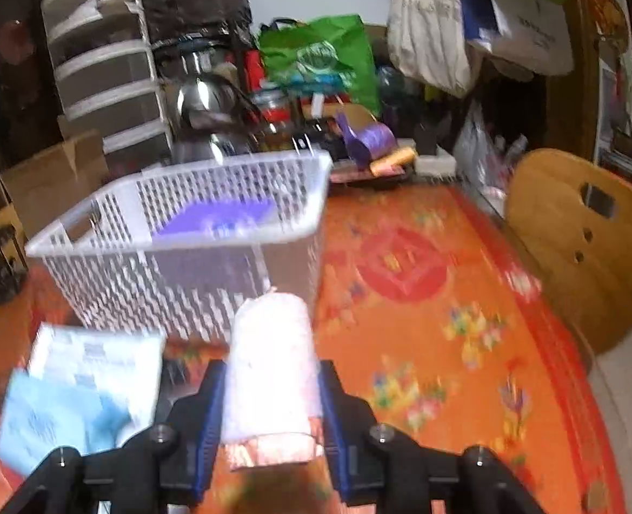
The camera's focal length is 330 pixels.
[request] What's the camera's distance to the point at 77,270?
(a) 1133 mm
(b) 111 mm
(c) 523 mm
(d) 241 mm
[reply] d
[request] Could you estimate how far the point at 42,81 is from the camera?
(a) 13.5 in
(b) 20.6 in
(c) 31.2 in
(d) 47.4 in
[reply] c
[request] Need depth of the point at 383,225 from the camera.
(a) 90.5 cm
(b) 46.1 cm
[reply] b
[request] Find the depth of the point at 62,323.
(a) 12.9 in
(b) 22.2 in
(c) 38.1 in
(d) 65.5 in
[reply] a
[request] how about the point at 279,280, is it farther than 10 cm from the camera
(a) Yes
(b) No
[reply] a
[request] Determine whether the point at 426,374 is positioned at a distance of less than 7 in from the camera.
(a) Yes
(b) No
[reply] b
